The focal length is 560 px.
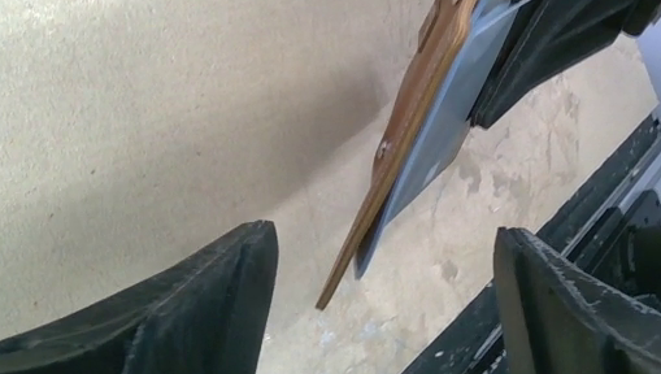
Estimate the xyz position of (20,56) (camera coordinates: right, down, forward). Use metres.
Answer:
(-0.103, -0.044, 0.201)

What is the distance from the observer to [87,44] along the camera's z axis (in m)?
0.215

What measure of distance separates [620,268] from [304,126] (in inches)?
11.76

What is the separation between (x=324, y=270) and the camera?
261mm

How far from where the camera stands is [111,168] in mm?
212

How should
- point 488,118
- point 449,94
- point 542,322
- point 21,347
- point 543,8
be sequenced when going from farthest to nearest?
point 488,118 > point 543,8 > point 449,94 > point 542,322 > point 21,347

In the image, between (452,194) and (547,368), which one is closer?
(547,368)

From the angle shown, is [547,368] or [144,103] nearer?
[547,368]

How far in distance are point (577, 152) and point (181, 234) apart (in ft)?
1.120

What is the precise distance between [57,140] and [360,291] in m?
0.143

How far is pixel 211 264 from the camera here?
0.114 meters

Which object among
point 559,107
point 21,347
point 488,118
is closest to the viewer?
point 21,347

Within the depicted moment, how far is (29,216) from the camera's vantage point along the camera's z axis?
7.66 inches

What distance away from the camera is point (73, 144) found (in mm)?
206

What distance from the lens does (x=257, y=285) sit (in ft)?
0.452

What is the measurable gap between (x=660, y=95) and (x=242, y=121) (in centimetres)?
60.4

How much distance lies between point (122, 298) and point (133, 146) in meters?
0.130

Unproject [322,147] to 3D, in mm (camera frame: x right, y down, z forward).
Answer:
(-3, -19, 274)

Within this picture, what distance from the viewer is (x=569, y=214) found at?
41.4 centimetres

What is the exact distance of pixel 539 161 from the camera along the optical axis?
40.0cm

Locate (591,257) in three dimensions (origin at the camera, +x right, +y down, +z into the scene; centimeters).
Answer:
(20.3, 5.6, 41.4)

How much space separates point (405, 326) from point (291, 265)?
0.244 ft

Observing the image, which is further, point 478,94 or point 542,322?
point 478,94
